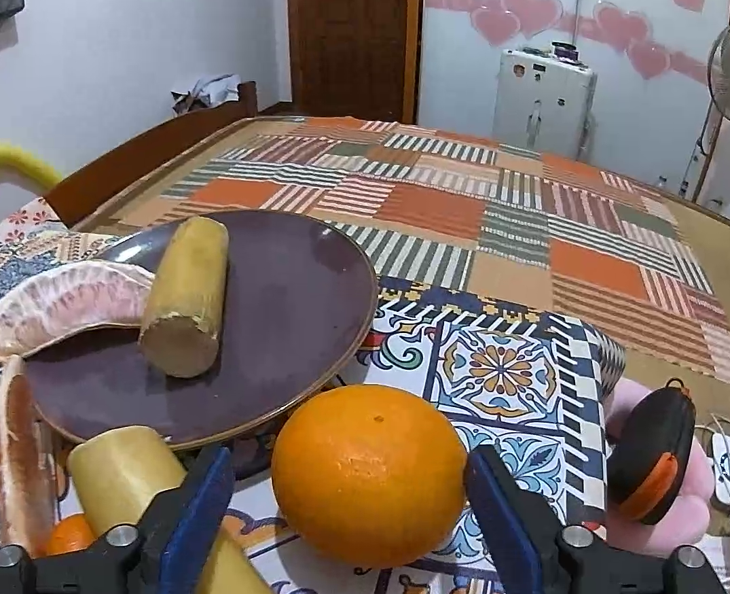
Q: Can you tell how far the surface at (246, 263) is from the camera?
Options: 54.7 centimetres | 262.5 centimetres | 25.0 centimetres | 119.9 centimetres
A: 25.0 centimetres
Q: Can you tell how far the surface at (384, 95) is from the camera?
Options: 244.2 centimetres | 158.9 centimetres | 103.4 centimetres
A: 244.2 centimetres
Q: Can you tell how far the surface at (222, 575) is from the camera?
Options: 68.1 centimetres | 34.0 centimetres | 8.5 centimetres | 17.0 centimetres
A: 8.5 centimetres
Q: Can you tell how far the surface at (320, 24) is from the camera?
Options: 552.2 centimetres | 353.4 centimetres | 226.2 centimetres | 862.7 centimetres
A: 226.2 centimetres
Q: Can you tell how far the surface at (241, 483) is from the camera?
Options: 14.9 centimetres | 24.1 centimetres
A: 14.9 centimetres
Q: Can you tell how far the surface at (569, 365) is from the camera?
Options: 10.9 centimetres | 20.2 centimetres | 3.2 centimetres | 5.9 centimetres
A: 20.2 centimetres
